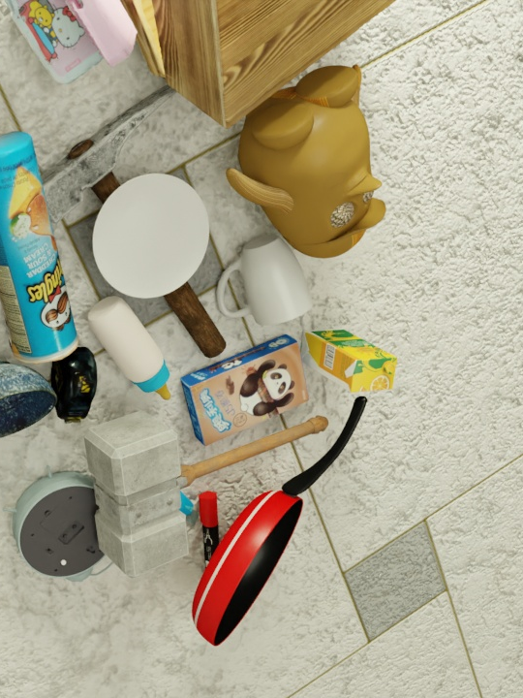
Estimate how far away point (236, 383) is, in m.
1.075
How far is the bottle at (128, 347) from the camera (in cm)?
101.1
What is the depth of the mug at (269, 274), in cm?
103.7
